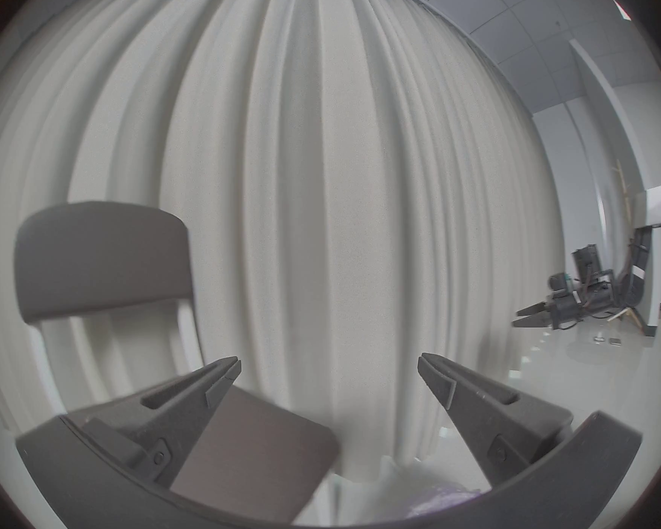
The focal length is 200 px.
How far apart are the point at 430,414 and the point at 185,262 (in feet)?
2.444

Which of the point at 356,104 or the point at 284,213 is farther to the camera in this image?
the point at 356,104

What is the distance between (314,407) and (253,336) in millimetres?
204

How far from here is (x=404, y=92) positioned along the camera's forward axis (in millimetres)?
412

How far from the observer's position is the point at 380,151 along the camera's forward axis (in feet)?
1.269

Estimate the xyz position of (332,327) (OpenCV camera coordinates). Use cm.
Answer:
(0.5, 14.1, 43.1)

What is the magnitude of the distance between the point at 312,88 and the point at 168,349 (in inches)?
29.17

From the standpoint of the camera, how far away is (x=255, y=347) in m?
0.393

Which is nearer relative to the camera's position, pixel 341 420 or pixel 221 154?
pixel 221 154

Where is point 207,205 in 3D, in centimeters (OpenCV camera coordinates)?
(-25.1, -12.2, 34.9)

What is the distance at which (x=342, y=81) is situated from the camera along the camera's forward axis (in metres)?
0.400

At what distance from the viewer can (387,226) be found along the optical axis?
1.272 feet

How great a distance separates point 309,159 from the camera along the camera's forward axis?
14.74 inches

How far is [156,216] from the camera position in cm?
32.2

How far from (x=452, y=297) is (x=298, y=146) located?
1.642 feet

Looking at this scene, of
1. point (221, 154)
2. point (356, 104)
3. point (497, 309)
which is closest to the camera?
point (221, 154)

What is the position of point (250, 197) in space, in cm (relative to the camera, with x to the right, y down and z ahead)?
(-14.8, -12.5, 33.7)

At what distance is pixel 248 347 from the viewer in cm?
38.3

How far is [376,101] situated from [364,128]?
0.310 ft

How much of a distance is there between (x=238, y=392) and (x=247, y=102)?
621 mm

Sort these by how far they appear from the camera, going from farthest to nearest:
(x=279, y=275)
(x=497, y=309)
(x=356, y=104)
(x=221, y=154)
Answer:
1. (x=497, y=309)
2. (x=356, y=104)
3. (x=221, y=154)
4. (x=279, y=275)

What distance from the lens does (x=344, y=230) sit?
1.370ft

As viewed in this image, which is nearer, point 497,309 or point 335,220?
point 335,220
